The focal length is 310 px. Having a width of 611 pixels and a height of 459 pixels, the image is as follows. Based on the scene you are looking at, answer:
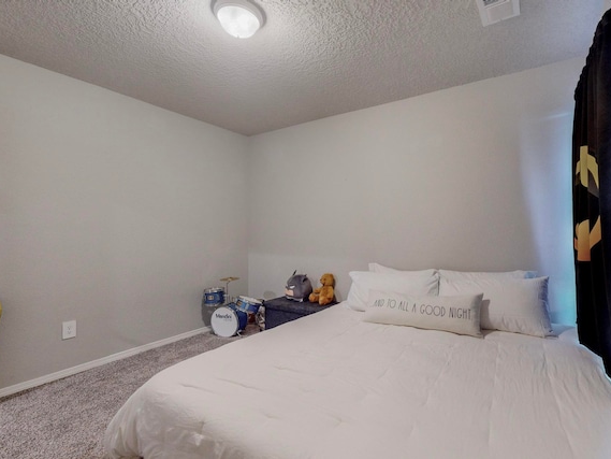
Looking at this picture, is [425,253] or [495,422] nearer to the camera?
[495,422]

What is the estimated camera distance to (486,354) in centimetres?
162

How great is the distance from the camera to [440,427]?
39.6 inches

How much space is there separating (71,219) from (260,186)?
1.97m

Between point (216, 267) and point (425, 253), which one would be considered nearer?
point (425, 253)

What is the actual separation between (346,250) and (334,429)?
2.33 meters

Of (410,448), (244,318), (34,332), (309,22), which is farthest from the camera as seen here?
(244,318)

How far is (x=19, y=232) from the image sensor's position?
7.73 ft

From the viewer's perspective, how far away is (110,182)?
2830 millimetres

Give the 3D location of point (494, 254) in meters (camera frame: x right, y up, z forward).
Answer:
(1.53, -0.20, 2.49)

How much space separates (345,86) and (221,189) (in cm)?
189

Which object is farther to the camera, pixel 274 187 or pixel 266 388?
pixel 274 187

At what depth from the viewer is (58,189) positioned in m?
2.54

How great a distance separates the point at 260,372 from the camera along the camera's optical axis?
4.65 feet

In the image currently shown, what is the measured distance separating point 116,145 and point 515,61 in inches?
131

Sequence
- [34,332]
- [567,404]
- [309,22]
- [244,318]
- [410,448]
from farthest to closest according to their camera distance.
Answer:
1. [244,318]
2. [34,332]
3. [309,22]
4. [567,404]
5. [410,448]

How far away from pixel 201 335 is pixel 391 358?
246 centimetres

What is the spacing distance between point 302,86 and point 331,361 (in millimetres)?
2190

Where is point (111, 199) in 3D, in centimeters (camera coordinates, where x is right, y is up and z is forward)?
(-171, 27, 284)

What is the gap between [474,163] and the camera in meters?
2.58

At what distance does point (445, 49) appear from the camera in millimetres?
2117

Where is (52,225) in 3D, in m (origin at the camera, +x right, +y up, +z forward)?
(-1.96, 0.03, 2.50)

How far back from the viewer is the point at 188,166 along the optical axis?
11.3 feet
